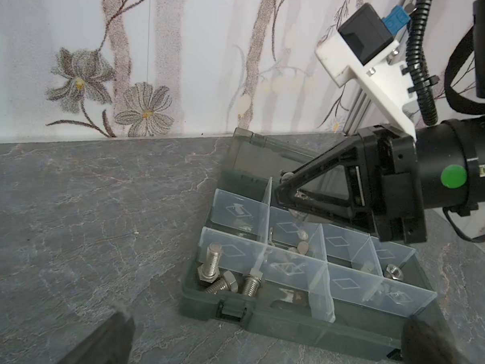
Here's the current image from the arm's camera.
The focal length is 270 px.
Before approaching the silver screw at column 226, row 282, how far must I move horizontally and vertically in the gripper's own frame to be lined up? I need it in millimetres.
Move the gripper 40 mm to the left and 138 mm down.
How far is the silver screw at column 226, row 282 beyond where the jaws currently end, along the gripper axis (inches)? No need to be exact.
Something like 6 in.
